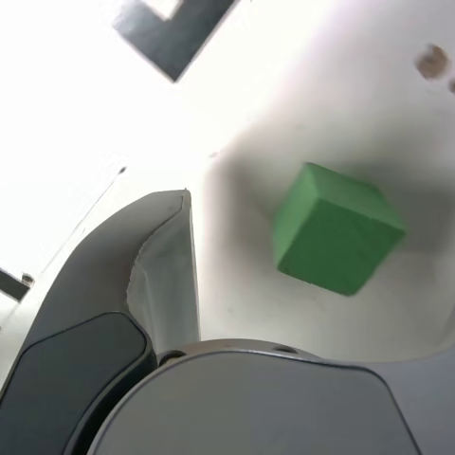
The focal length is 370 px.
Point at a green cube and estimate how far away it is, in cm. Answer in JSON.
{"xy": [337, 227], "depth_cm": 15.1}
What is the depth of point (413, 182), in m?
0.176
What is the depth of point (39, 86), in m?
0.179
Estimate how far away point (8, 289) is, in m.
0.257
